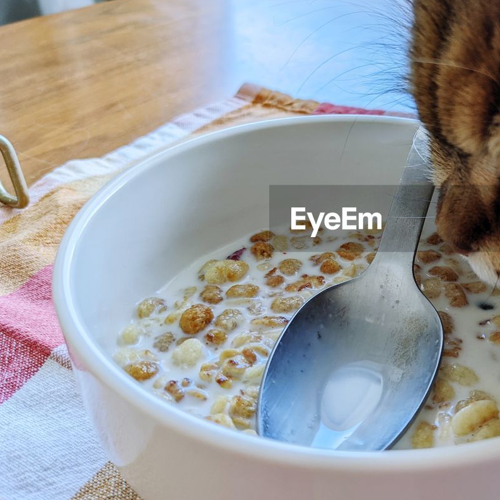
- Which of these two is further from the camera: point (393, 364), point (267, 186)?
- point (267, 186)
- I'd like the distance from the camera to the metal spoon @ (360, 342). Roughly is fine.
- ~26 cm
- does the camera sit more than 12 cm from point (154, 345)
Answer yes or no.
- yes
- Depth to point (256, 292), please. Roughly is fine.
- ~28 cm
